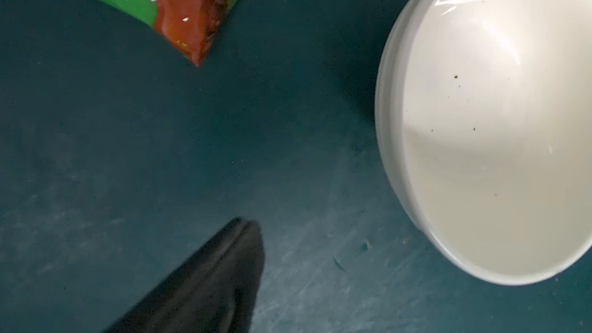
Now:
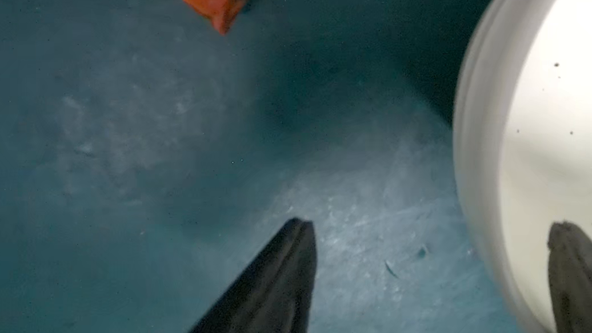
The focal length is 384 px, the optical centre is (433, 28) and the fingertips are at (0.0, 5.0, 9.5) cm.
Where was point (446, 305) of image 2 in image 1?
[388, 292]
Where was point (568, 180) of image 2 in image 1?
[476, 165]
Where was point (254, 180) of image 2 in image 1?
[219, 193]
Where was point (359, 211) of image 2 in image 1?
[308, 214]
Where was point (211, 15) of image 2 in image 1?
[190, 51]
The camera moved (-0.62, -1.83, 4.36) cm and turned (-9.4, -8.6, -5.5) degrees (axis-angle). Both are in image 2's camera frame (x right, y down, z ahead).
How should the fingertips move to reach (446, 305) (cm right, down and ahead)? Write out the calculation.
Match in image 1: (388, 292)
Lens distortion: small
With the camera's turn undone = (388, 292) rotated by (9.4, 8.6, 5.5) degrees = (428, 204)
Parallax in y = 204 - 305 = -101 px
Pixels from centre = 204 - 28 = 176 px
Depth = (focal length × move down - pixels from centre × move ahead) / parallax = (384 × (-1.83) - 176 × 4.36) / (-101) = (-702.72 - 767.36) / (-101) = -1470.08 / (-101) = 14.6 cm
Right of the camera ≈ 0.5 cm
Down from the camera ≈ 9.8 cm
Offset = (right, down, depth) - fingertips = (0.5, 9.8, 14.6) - (0.0, 5.0, 9.5) = (0.5, 4.8, 5.1) cm
If I closed now, would that point be between the fingertips? no
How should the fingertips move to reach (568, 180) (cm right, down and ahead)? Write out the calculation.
Match in image 1: (476, 165)
Lens distortion: small
With the camera's turn undone = (476, 165) rotated by (9.4, 8.6, 5.5) degrees = (522, 106)
Parallax in y = 106 - 180 = -74 px
Pixels from centre = 106 - 28 = 78 px
Depth = (focal length × move down - pixels from centre × move ahead) / parallax = (384 × (-1.83) - 78 × 4.36) / (-74) = (-702.72 - 340.08) / (-74) = -1042.8 / (-74) = 14.1 cm
Right of the camera ≈ 5.0 cm
Down from the camera ≈ 5.2 cm
Offset = (right, down, depth) - fingertips = (5.0, 5.2, 14.1) - (0.0, 5.0, 9.5) = (5.0, 0.2, 4.6) cm
If I closed now, would that point be between the fingertips? no
